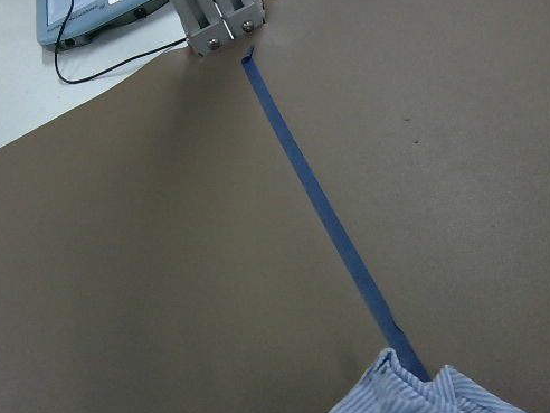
How much distance separates the camera from point x=6, y=179? Give it in m.

Approx. 0.458 m

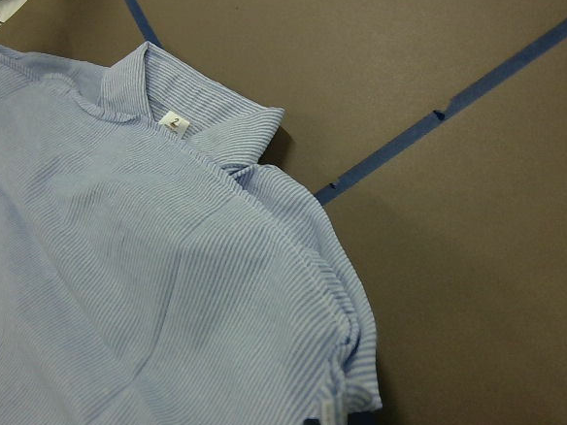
How much distance separates the camera from point x=315, y=210? Give it in m.

Approx. 0.239 m

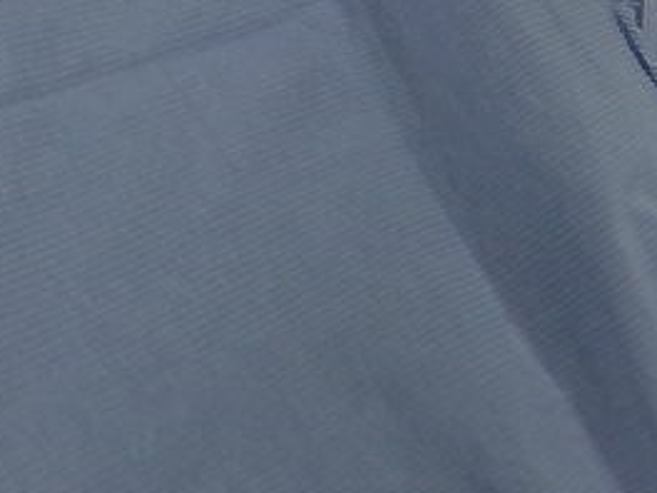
How much distance separates the camera from point x=628, y=227? Give it in m.

Approx. 0.404 m

